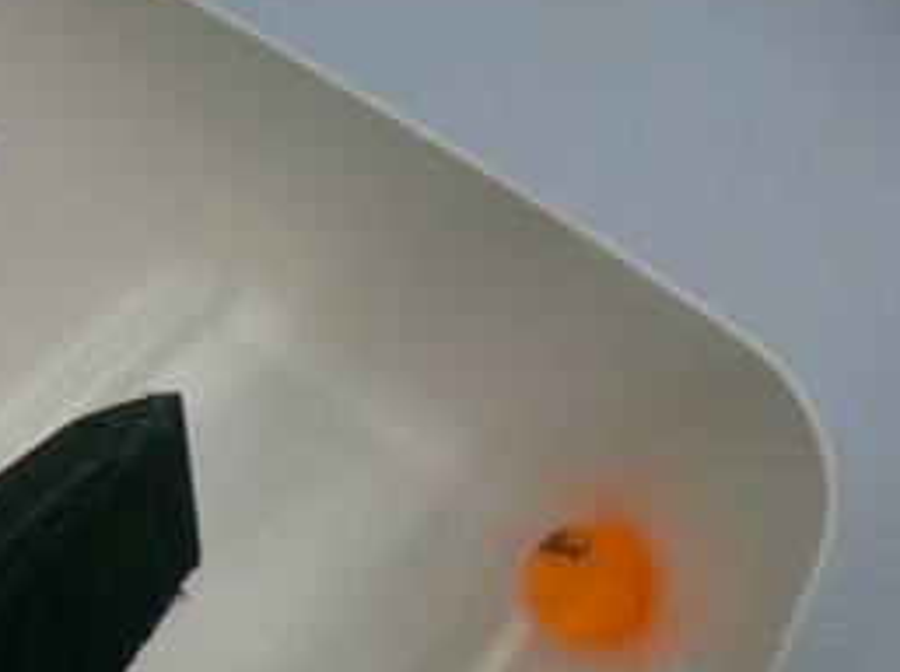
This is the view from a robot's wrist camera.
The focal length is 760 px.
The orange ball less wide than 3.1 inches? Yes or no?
yes

